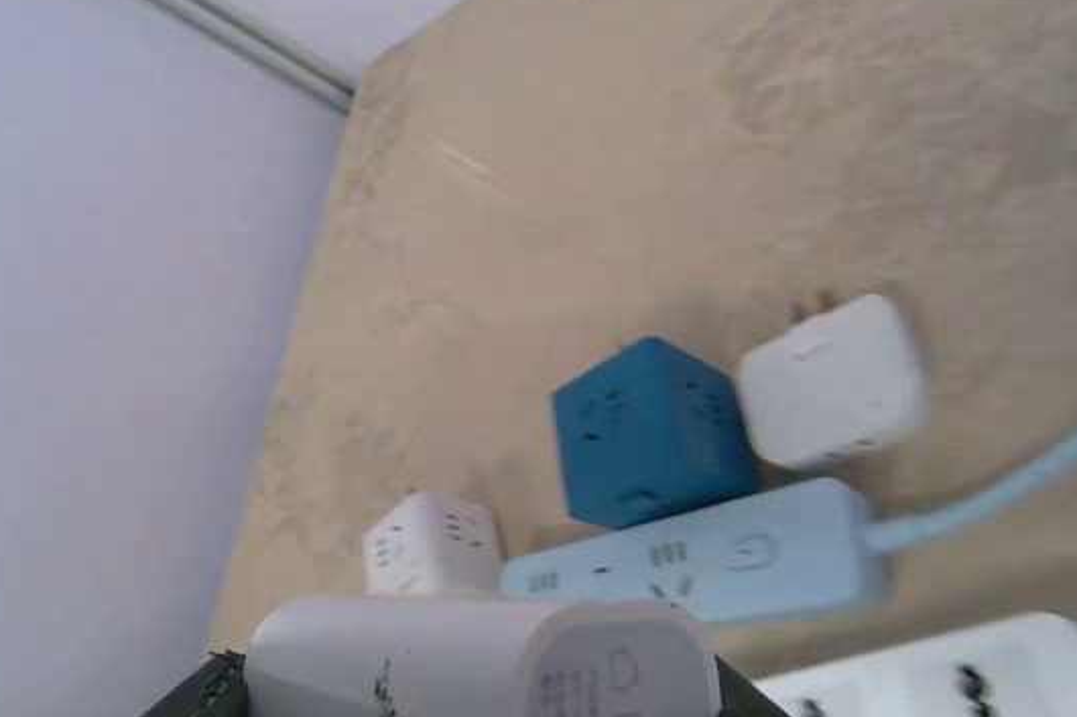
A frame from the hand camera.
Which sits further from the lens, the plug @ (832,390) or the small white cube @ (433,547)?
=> small white cube
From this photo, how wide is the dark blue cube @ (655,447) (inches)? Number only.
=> 3.0
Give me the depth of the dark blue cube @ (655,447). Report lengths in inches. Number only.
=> 11.8
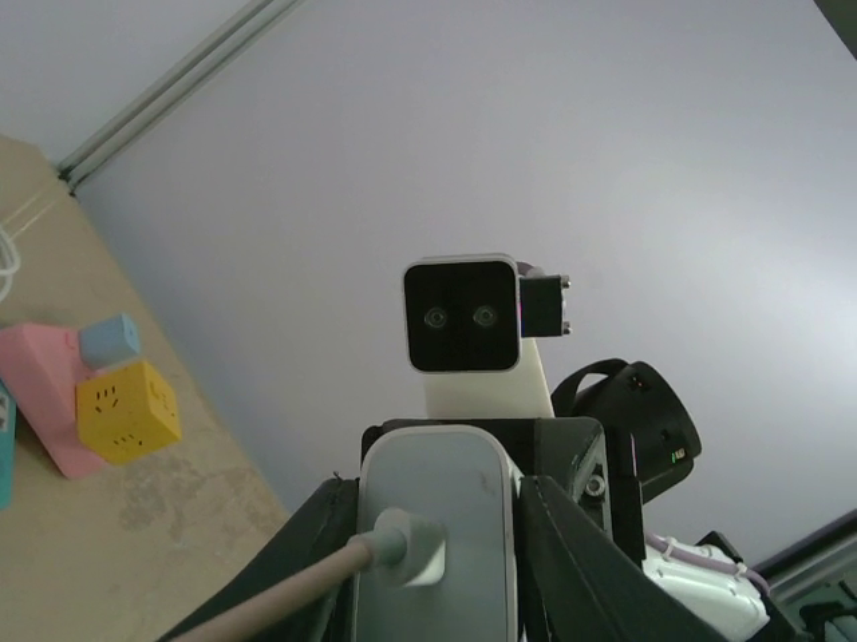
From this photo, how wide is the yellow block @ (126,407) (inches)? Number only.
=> 3.3
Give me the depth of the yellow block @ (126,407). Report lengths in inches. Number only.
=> 16.8
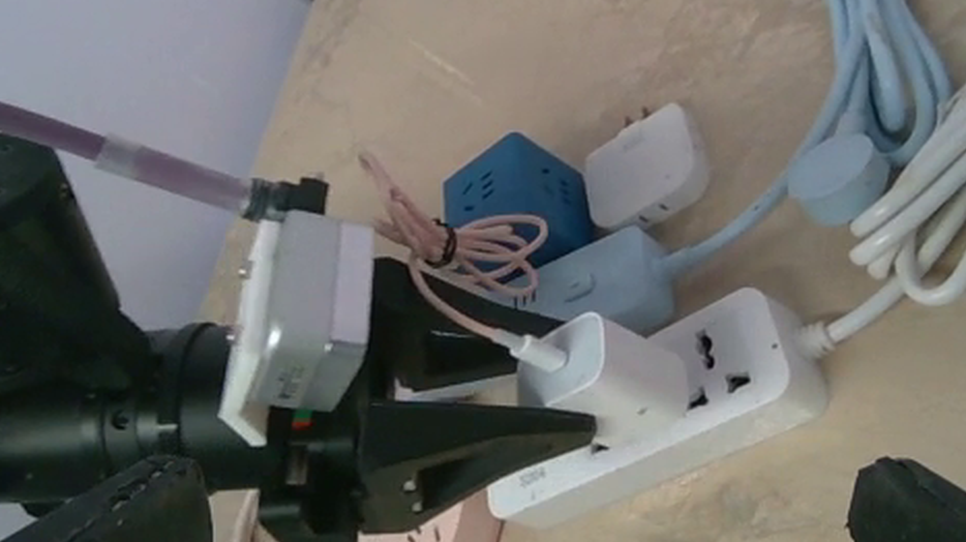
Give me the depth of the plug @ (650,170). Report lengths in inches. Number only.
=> 16.0
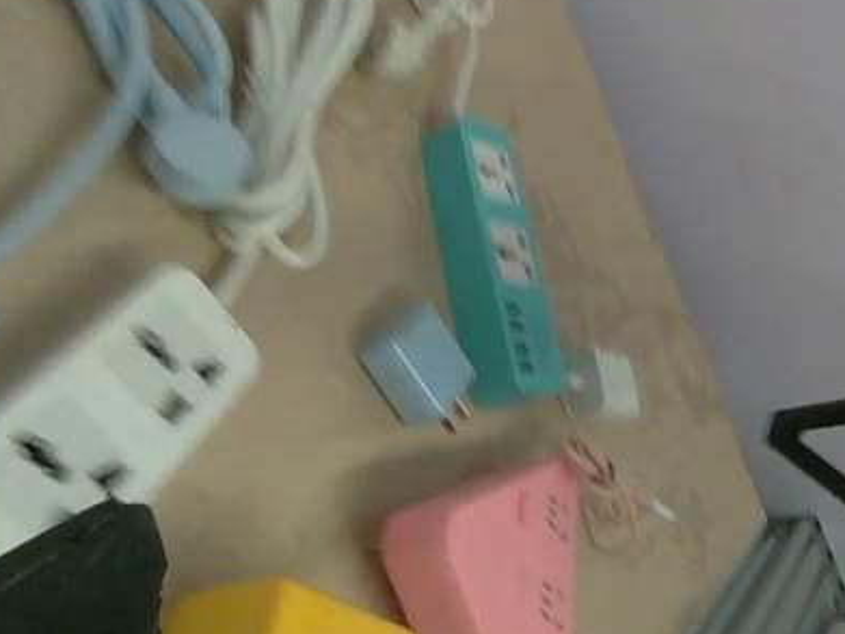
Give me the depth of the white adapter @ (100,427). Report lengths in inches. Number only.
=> 9.9
